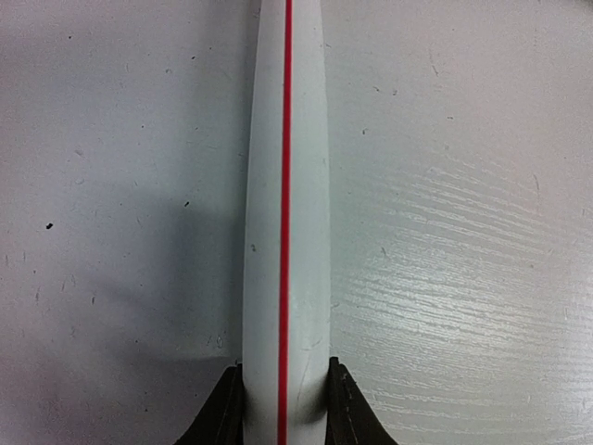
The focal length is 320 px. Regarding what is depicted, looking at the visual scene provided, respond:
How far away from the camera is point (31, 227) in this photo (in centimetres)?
11.4

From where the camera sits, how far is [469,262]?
0.332 ft

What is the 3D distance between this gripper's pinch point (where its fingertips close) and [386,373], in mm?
33

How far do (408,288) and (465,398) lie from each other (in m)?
0.05

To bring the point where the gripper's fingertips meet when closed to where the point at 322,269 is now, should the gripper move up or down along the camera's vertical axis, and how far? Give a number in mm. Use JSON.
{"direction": "up", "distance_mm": 35}

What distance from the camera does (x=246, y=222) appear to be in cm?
10.5

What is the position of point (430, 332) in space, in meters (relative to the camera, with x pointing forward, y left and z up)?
(0.097, -0.049, -0.040)

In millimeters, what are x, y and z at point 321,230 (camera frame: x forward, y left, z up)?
(100, -11, -4)

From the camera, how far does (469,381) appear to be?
0.09 meters

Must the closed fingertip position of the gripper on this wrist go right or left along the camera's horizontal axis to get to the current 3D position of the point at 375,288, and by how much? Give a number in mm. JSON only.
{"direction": "right", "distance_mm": 29}

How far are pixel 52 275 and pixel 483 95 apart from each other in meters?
0.21

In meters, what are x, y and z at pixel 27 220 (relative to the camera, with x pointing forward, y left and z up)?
(0.115, 0.125, -0.002)

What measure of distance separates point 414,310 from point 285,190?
60 mm

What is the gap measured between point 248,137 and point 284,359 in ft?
0.26

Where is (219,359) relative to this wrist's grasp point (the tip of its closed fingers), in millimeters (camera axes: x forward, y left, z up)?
(5, 24, 3)

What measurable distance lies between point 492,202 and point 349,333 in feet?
0.24

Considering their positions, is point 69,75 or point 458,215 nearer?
point 458,215

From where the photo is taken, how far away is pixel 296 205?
98 mm

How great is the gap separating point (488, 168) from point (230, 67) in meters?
0.12

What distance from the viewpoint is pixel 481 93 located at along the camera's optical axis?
11.7 cm

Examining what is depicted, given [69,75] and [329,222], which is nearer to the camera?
[329,222]

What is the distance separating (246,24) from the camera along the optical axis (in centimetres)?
13.1

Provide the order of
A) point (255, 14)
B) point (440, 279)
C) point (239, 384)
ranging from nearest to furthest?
point (239, 384) < point (440, 279) < point (255, 14)

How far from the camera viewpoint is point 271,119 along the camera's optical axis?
0.355 feet

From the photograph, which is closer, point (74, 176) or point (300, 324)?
point (300, 324)

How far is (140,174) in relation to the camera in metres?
0.12

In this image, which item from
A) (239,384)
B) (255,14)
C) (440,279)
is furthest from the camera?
(255,14)
